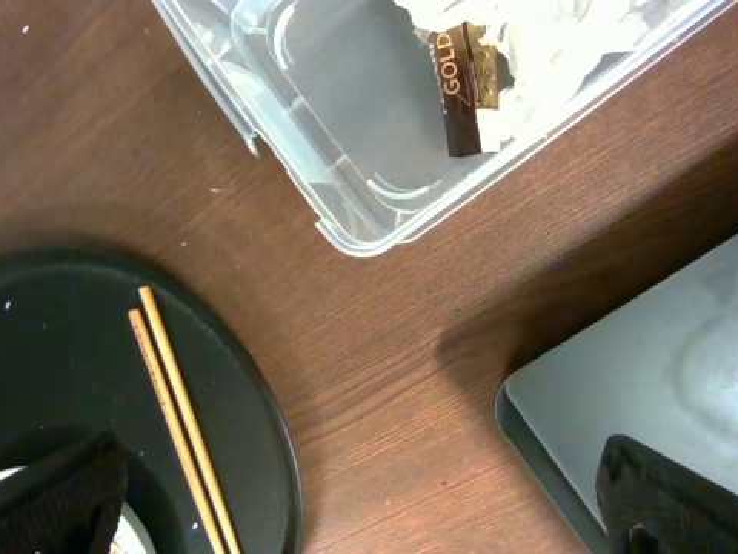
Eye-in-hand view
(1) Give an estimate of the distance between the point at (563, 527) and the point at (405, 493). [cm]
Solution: 10.4 centimetres.
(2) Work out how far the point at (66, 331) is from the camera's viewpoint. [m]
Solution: 0.373 metres.
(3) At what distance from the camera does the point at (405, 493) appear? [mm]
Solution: 342 millimetres.
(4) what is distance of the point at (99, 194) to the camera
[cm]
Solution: 36.0 centimetres.
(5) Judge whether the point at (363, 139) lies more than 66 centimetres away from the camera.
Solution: No.
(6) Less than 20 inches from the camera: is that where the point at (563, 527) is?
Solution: Yes.
